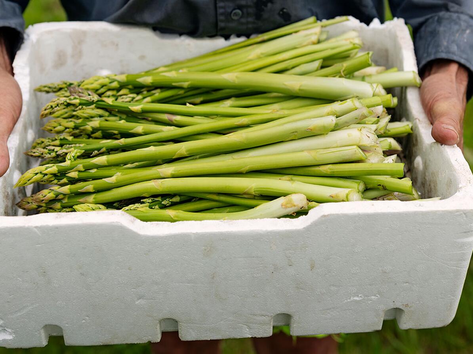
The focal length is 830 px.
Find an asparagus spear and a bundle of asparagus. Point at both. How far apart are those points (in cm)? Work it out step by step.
Asparagus spear: pixel (214, 170), depth ≈ 58.1 cm
Bundle of asparagus: pixel (229, 133), depth ≈ 61.3 cm
Difference across the image ≈ 2.9 cm
Depth difference = 61.3 - 58.1 = 3.2 cm
Total distance = √(difference across the image² + depth difference²) = √(2.9² + 3.2²) = 4.3 cm
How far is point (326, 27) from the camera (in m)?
0.712
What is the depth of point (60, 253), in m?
0.527
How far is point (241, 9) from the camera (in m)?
0.692
